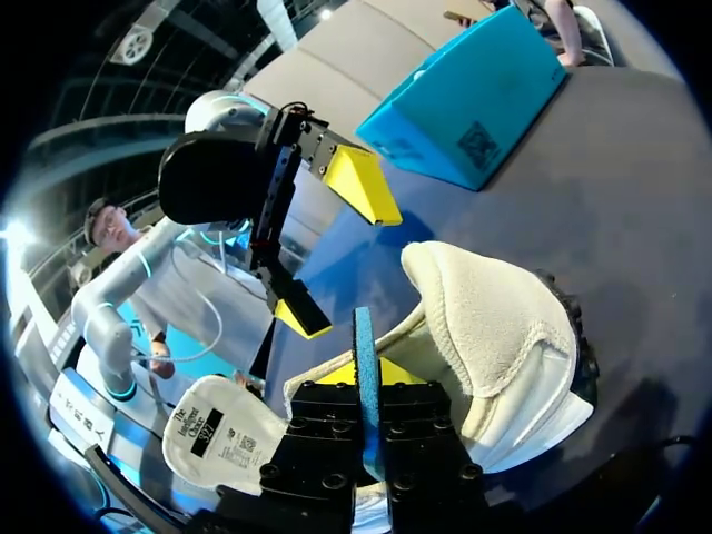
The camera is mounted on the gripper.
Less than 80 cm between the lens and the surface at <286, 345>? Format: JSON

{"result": true}

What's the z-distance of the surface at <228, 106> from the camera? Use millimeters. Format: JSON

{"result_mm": 159}

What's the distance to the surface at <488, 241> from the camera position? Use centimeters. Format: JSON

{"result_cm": 19.9}

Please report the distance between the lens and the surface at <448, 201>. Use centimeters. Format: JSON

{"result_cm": 28.8}

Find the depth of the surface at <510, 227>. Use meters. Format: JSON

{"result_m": 0.185}

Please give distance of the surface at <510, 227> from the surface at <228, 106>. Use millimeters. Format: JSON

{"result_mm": 302}

